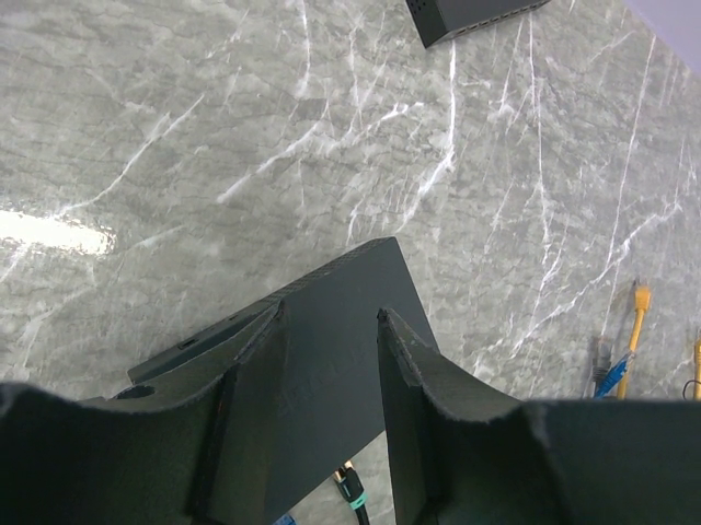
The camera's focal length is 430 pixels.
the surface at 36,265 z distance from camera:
7 in.
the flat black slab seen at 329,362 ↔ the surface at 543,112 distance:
12 in.
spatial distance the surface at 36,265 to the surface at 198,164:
3 in.
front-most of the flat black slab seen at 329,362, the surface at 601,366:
The flat black slab seen at 329,362.
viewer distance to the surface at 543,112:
15 in.
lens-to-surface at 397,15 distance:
12 in.
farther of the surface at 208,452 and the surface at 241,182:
The surface at 241,182.
